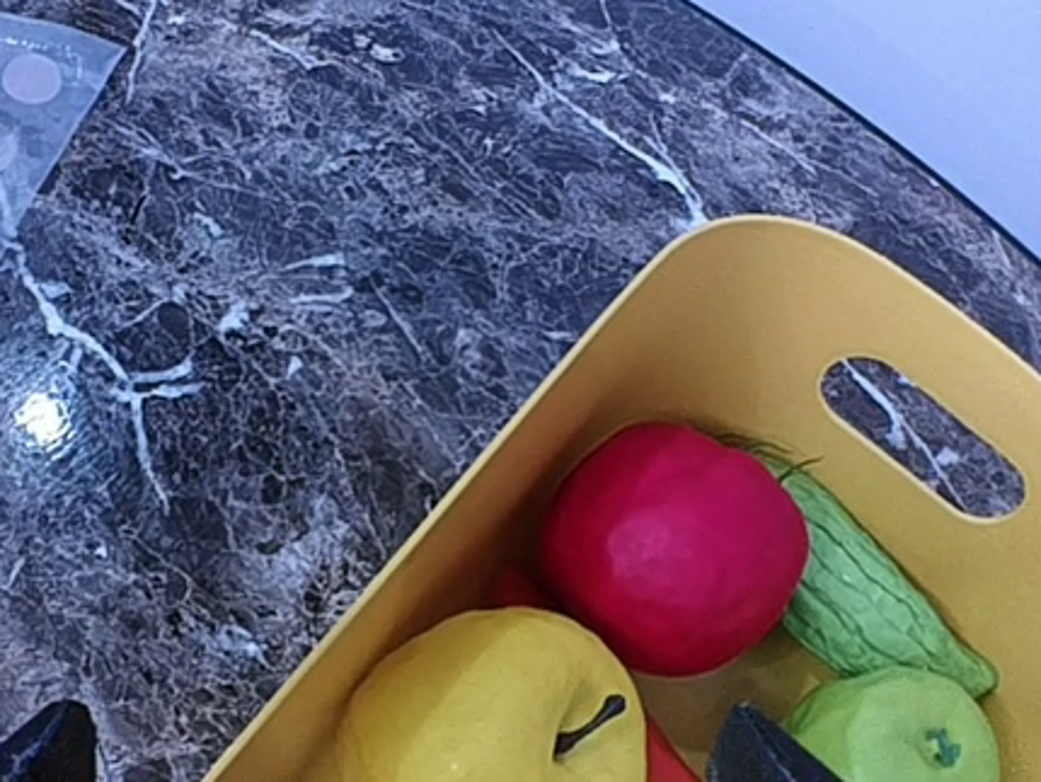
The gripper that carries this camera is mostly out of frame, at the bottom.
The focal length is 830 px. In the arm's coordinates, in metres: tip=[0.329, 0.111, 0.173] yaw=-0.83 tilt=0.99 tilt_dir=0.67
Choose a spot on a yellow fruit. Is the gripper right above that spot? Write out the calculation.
Yellow fruit: pixel (490, 742)
Spot straight below the gripper: (362, 770)
Gap right in the image ≈ 0.027 m
Gap up in the image ≈ 0.006 m
Image right, in the arm's axes = (cos(yaw), sin(yaw)) = (cos(-0.83), sin(-0.83)) = (0.675, -0.738)
Image up, in the arm's axes = (-sin(yaw), cos(yaw)) = (0.738, 0.675)
Move = gap right · image right + gap up · image up = 0.027 · (0.675, -0.738) + 0.006 · (0.738, 0.675) = (0.023, -0.016) m
Goal = tip + move = (0.329, 0.111) + (0.023, -0.016) = (0.352, 0.095) m
Distance to move = √(0.023² + (-0.016)²) = 0.028 m
Lined up (within 0.02 m)? 0.028 ≥ 0.02, so no
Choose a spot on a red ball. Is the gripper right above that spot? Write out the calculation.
Red ball: pixel (674, 541)
Spot straight below the gripper: (362, 770)
Gap right in the image ≈ 0.080 m
Gap up in the image ≈ 0.055 m
Image right, in the arm's axes = (cos(yaw), sin(yaw)) = (cos(-0.83), sin(-0.83)) = (0.675, -0.738)
Image up, in the arm's axes = (-sin(yaw), cos(yaw)) = (0.738, 0.675)
Move = gap right · image right + gap up · image up = 0.080 · (0.675, -0.738) + 0.055 · (0.738, 0.675) = (0.095, -0.022) m
Goal = tip + move = (0.329, 0.111) + (0.095, -0.022) = (0.424, 0.089) m
Distance to move = √(0.095² + (-0.022)²) = 0.098 m
Lined up (within 0.02 m)? 0.098 ≥ 0.02, so no
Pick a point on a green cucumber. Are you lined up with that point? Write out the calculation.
Green cucumber: pixel (855, 613)
Spot straight below the gripper: (362, 770)
Gap right in the image ≈ 0.160 m
Gap up in the image ≈ 0.038 m
Image right, in the arm's axes = (cos(yaw), sin(yaw)) = (cos(-0.83), sin(-0.83)) = (0.675, -0.738)
Image up, in the arm's axes = (-sin(yaw), cos(yaw)) = (0.738, 0.675)
Move = gap right · image right + gap up · image up = 0.160 · (0.675, -0.738) + 0.038 · (0.738, 0.675) = (0.136, -0.092) m
Goal = tip + move = (0.329, 0.111) + (0.136, -0.092) = (0.465, 0.019) m
Distance to move = √(0.136² + (-0.092)²) = 0.164 m
Lined up (within 0.02 m)? 0.164 ≥ 0.02, so no
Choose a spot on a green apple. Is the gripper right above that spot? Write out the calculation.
Green apple: pixel (904, 737)
Spot straight below the gripper: (362, 770)
Gap right in the image ≈ 0.149 m
Gap up in the image ≈ -0.005 m (measured parallel to the ground, though from here the point appears above the landing spot)
Image right, in the arm's axes = (cos(yaw), sin(yaw)) = (cos(-0.83), sin(-0.83)) = (0.675, -0.738)
Image up, in the arm's axes = (-sin(yaw), cos(yaw)) = (0.738, 0.675)
Move = gap right · image right + gap up · image up = 0.149 · (0.675, -0.738) + (-0.005) · (0.738, 0.675) = (0.097, -0.113) m
Goal = tip + move = (0.329, 0.111) + (0.097, -0.113) = (0.426, -0.002) m
Distance to move = √(0.097² + (-0.113)²) = 0.149 m
Lined up (within 0.02 m)? 0.149 ≥ 0.02, so no
